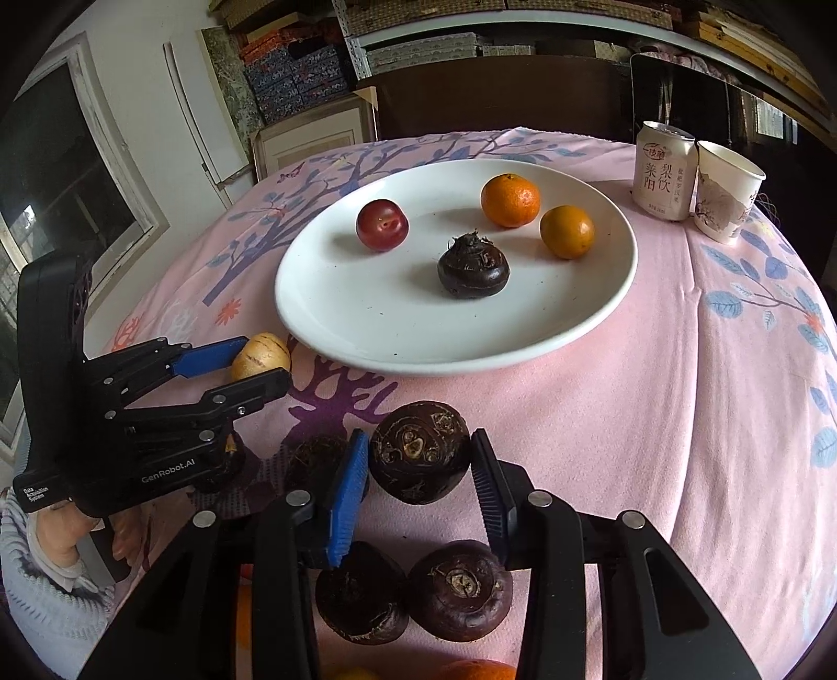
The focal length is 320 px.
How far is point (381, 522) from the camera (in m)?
0.13
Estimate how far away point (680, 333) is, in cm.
15.0
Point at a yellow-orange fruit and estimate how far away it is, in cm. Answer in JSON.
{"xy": [260, 357], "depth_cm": 17.0}
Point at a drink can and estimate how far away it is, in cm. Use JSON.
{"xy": [663, 178], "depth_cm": 19.1}
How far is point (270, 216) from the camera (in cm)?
39.3
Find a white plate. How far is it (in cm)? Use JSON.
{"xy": [366, 335], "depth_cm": 19.0}
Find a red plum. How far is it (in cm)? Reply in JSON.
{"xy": [382, 225], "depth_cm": 22.2}
